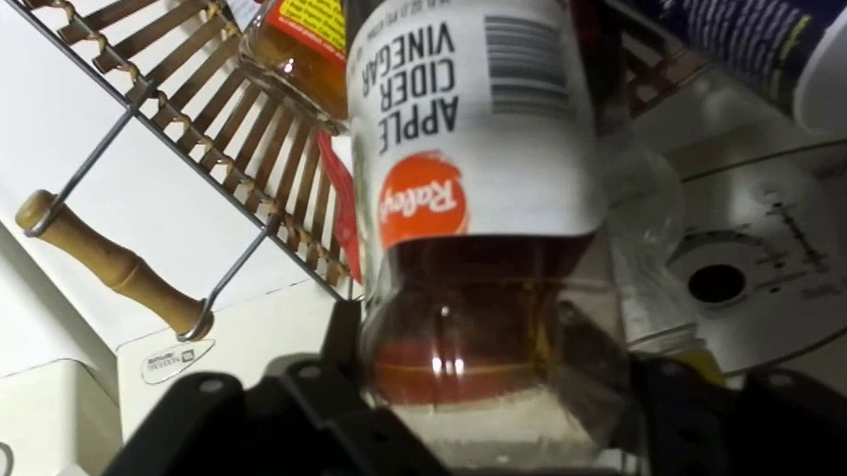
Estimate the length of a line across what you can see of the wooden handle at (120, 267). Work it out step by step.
True size: about 9.8 cm
Endpoints: (24, 203), (199, 321)
Size in pixels = sqrt((199 - 24)^2 + (321 - 203)^2) = 211 px
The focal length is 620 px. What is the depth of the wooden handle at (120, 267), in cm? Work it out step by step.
Distance from the camera = focal length * true size / size in pixels = 620 * 9.8 / 211 = 28.8 cm
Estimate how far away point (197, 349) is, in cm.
48.0
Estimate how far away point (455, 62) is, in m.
0.133
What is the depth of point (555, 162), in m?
0.126
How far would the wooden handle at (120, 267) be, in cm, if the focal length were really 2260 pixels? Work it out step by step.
Distance from the camera = focal length * true size / size in pixels = 2260 * 9.8 / 211 = 105.0 cm
